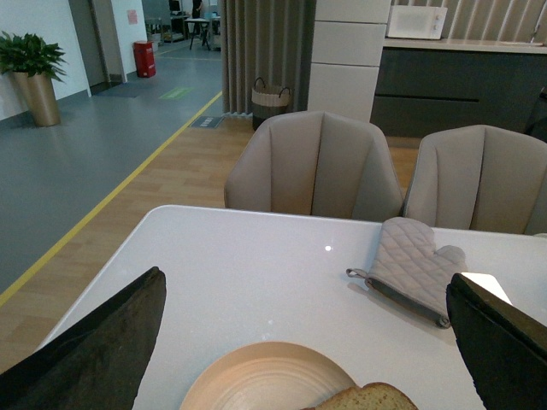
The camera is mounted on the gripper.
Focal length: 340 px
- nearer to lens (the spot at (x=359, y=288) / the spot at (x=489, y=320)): the spot at (x=489, y=320)
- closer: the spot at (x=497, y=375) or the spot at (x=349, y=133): the spot at (x=497, y=375)
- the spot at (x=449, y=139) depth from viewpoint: 84.2 centimetres
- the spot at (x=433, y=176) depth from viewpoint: 84.2 centimetres
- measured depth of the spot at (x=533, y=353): 7.0 centimetres
